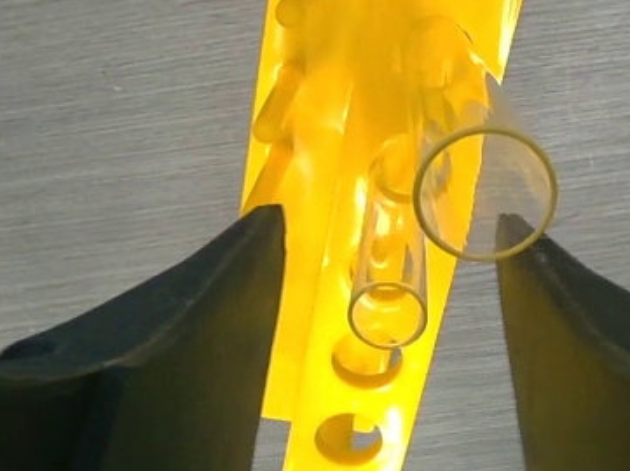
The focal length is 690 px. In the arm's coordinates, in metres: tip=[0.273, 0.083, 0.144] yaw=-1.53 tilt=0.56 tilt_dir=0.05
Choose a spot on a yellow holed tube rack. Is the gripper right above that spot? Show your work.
Yellow holed tube rack: at (334, 54)
Spot straight below the gripper: (387, 231)
Error right in the picture ~ -0.022 m
Error up in the picture ~ 0.018 m
Picture right, in the arm's axes = (cos(yaw), sin(yaw)) = (cos(-1.53), sin(-1.53)) = (0.041, -0.999)
Picture up, in the arm's axes = (-sin(yaw), cos(yaw)) = (0.999, 0.041)
Move = error right * picture right + error up * picture up = -0.022 * (0.041, -0.999) + 0.018 * (0.999, 0.041) = (0.017, 0.023) m
Target = tip + move = (0.273, 0.083) + (0.017, 0.023) = (0.290, 0.106) m
Distance to move = sqrt(0.017**2 + 0.023**2) = 0.029 m
Lined up (within 0.02 m)? 0.029 >= 0.02, so no
